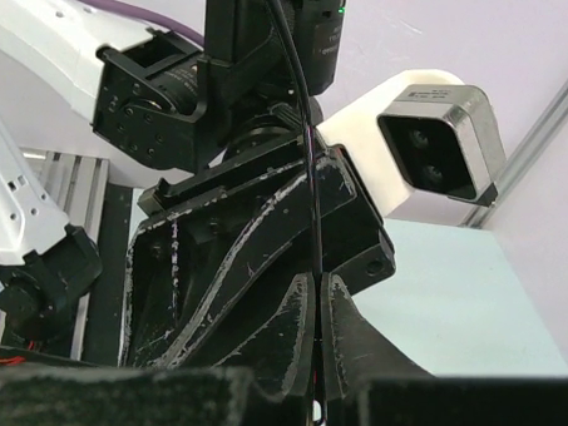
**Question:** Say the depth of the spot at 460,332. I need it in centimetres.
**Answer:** About 75.5 cm

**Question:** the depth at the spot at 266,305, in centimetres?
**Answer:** About 21.0 cm

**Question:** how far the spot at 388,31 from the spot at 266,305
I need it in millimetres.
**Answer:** About 620 mm

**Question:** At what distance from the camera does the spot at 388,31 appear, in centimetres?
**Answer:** About 72.3 cm

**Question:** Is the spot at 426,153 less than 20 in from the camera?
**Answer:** Yes

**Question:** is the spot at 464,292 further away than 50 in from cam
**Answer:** No

